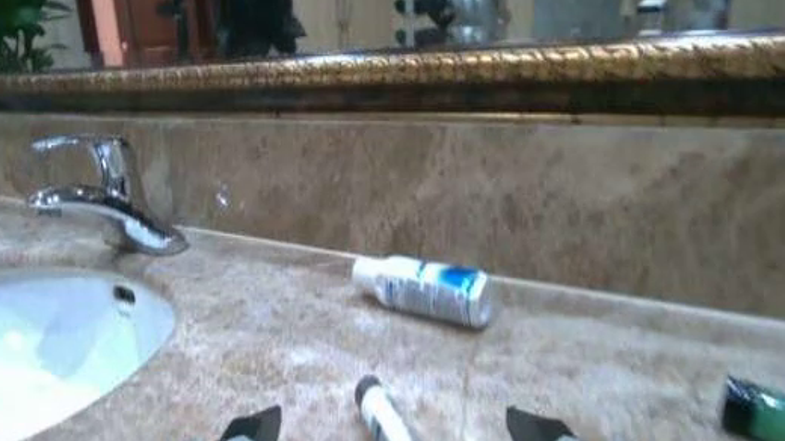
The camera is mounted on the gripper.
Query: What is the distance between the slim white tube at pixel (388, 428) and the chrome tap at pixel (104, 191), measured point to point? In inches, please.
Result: Approximately 19.9 inches.
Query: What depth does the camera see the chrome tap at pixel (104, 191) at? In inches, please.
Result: Approximately 25.0 inches.
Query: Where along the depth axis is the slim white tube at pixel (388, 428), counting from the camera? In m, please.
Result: Approximately 0.309 metres.
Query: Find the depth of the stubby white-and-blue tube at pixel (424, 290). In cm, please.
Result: Approximately 45.2 centimetres.
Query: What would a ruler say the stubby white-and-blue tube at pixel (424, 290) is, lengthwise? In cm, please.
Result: Approximately 14.2 centimetres.
